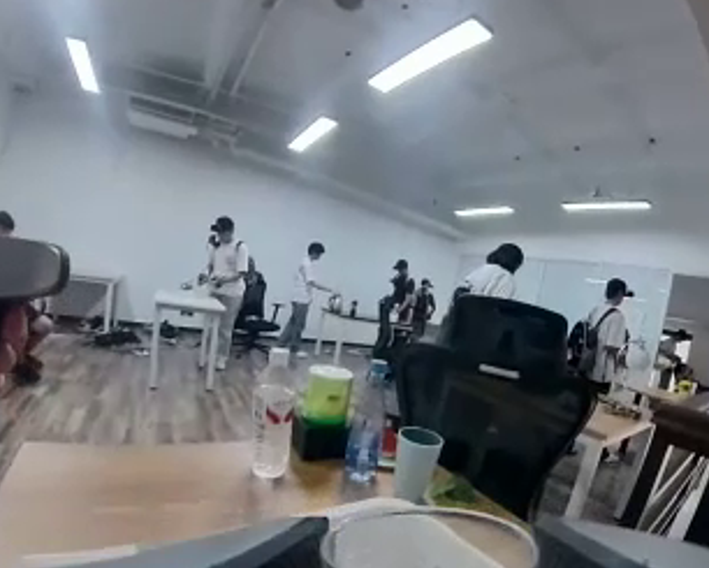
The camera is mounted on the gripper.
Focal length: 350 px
> What's the distance to point (381, 226) from the camera position?
A: 22 ft
B: 36 ft
A
> What's the distance to point (181, 258) from the camera position?
A: 34 ft
B: 19 ft
C: 63 ft
D: 10 ft
B
> What's the distance to point (357, 154) from the camera position?
A: 53 ft
B: 34 ft
C: 21 ft
C
> What's the distance to point (364, 467) from the camera position?
A: 4 ft
B: 2 ft
C: 3 ft
D: 1 ft
B
> What's the distance to point (707, 272) from the camera position?
A: 6 ft
B: 17 ft
C: 4 ft
D: 10 ft
D
